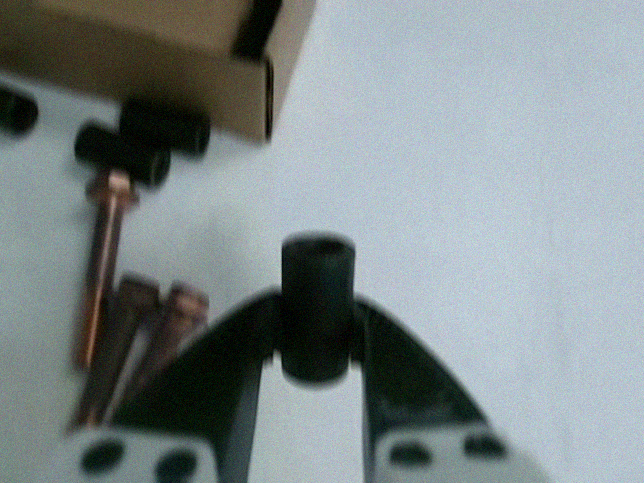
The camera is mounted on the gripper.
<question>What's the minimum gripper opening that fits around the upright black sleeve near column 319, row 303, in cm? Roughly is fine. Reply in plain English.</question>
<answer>roughly 2 centimetres</answer>
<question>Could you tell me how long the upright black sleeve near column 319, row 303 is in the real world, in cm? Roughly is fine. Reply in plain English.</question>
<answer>Best guess, 4 centimetres.</answer>
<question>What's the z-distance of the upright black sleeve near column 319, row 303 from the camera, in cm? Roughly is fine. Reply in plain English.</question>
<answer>12 centimetres from the camera.</answer>
